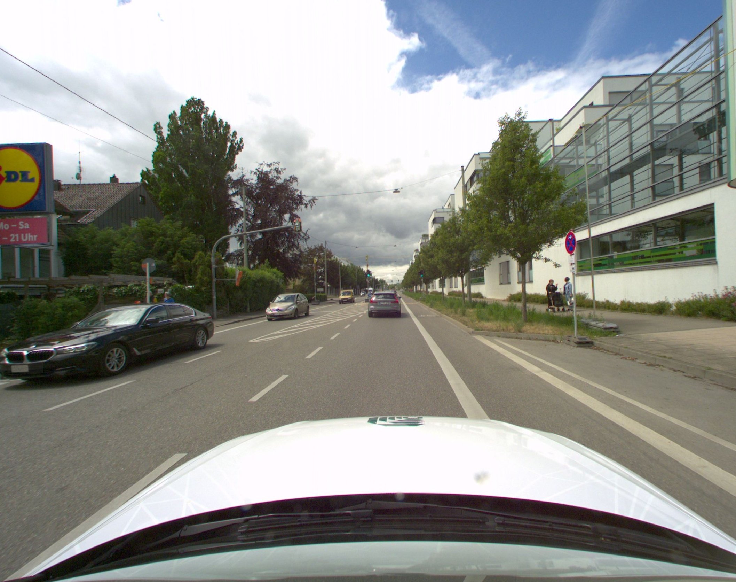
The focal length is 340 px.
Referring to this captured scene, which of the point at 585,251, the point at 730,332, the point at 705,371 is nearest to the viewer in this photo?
the point at 705,371

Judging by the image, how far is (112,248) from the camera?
23.6 m

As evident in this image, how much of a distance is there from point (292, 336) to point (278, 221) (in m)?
34.6

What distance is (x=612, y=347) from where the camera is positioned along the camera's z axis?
746 centimetres

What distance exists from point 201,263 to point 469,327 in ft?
55.4

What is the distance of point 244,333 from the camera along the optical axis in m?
14.1

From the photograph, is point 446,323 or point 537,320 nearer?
point 537,320

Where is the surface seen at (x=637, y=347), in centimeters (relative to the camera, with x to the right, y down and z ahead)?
(584, 121, 691)

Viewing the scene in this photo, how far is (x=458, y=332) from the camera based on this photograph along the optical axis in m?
11.5

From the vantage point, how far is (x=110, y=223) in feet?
91.1

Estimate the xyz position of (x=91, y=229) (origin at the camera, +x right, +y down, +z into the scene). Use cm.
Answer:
(-1812, -399, 2357)

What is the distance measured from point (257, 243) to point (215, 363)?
39.8 meters

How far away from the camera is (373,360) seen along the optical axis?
739cm

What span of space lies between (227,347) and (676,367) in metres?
10.7

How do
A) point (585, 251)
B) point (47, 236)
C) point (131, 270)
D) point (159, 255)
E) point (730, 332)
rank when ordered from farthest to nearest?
point (159, 255) > point (131, 270) > point (585, 251) > point (47, 236) > point (730, 332)

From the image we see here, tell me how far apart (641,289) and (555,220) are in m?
8.97

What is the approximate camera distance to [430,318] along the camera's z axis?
676 inches

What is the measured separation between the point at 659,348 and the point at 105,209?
34193 mm

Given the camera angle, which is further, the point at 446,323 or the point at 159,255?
the point at 159,255

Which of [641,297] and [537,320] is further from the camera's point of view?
[641,297]

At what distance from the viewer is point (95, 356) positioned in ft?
24.1

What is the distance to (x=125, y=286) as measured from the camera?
22.1 metres

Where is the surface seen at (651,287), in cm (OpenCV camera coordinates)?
(1261, -14, 1410)
